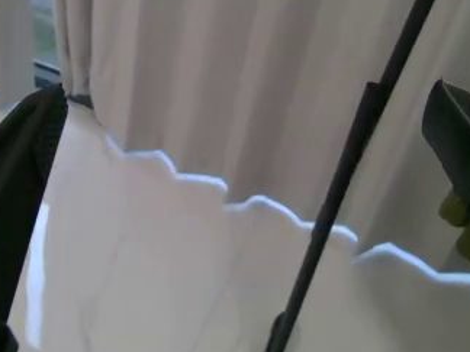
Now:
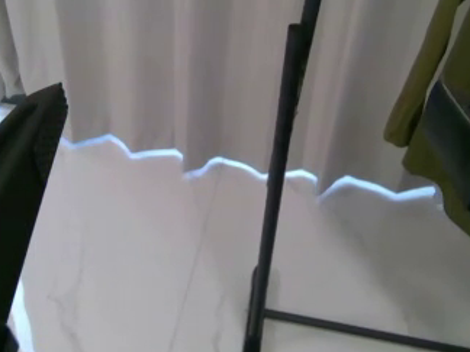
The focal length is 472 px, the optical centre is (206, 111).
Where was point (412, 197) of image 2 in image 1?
[456, 281]
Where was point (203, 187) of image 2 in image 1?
[241, 223]
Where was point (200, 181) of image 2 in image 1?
[239, 216]
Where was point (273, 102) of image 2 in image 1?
[328, 152]
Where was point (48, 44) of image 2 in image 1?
[123, 53]
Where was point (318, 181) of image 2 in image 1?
[358, 242]
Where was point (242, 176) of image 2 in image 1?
[283, 219]
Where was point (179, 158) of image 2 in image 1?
[223, 188]
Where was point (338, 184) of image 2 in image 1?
[378, 250]
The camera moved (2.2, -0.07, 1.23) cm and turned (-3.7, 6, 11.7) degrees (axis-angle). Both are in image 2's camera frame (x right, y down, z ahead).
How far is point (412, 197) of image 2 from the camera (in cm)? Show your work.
Match in image 1: (456, 281)
Lens distortion: small
Without the rotation = (456, 281) rotated by (3.7, -6, -11.7) degrees = (416, 195)
Disparity in x = 416 - 412 = 4 px, too small to triangulate
Depth by eye ≈ 146.1 cm
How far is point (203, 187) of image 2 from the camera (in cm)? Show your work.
Match in image 1: (241, 223)
Lens distortion: small
Without the rotation = (241, 223) rotated by (3.7, -6, -11.7) degrees = (210, 187)
Disparity in x = 210 - 203 = 7 px, too small to triangulate
Depth by eye ≈ 146.0 cm
